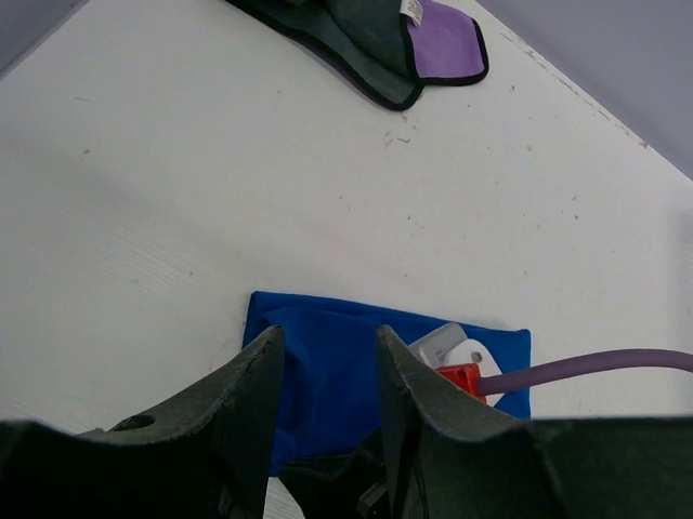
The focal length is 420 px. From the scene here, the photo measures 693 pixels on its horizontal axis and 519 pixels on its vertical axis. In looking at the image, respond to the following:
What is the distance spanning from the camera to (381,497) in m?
0.19

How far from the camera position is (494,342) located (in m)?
0.43

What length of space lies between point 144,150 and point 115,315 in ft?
0.47

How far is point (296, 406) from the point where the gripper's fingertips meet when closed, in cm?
22.9

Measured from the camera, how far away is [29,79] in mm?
341

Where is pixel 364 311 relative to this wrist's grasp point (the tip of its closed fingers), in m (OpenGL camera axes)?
(0.018, -0.021, -0.248)

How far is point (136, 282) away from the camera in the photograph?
335 mm

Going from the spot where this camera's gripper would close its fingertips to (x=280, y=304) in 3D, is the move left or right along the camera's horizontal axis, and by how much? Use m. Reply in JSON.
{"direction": "left", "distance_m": 0.054}

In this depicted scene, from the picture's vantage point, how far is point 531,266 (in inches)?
19.41

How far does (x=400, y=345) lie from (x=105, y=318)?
11.23 inches

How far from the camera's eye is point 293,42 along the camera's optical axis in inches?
17.47

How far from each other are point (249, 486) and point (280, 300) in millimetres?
277

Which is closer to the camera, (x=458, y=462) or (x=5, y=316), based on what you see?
(x=458, y=462)

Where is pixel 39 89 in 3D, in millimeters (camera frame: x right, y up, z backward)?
(-257, 143, -342)

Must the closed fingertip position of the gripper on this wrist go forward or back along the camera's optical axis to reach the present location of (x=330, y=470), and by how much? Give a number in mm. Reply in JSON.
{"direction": "forward", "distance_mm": 100}

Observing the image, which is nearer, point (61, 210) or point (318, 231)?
point (61, 210)

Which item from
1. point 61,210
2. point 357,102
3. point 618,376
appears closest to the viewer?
point 61,210

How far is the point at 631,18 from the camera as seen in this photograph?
520 millimetres

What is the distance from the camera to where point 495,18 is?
1.889 feet

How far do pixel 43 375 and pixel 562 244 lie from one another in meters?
0.54

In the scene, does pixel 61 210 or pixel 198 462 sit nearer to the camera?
pixel 198 462

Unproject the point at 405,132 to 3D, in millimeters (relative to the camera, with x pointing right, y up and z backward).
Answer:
(58, 146, -471)

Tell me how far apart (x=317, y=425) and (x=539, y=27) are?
1.919 feet

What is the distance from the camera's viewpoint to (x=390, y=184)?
447mm

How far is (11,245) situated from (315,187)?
0.25 meters

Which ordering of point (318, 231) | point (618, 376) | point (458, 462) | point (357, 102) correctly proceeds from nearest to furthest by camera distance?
point (458, 462)
point (318, 231)
point (357, 102)
point (618, 376)

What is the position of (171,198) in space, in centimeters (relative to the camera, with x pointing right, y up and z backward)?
(-15.6, 5.5, -36.0)
